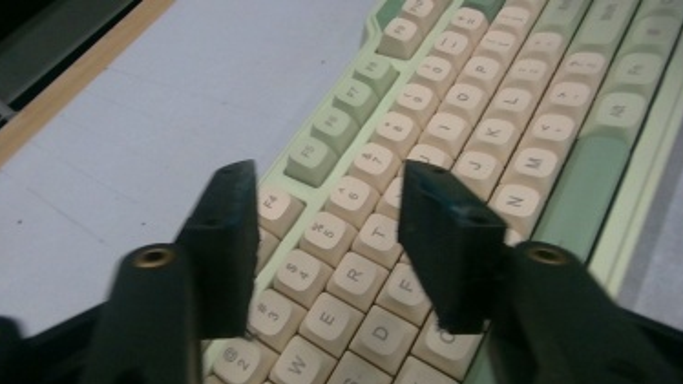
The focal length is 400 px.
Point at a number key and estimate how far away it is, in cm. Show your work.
Pixel: (324, 234)
Edges: (317, 257), (338, 218)
Size in pixels = √((338 − 317)² + (257 − 218)²) = 44 px
Real size ≈ 1.7 cm
Depth = focal length × real size / size in pixels = 400 × 1.7 / 44 = 15.5 cm
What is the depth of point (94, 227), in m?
0.245
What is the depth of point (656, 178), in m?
0.144
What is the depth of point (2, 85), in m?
1.309
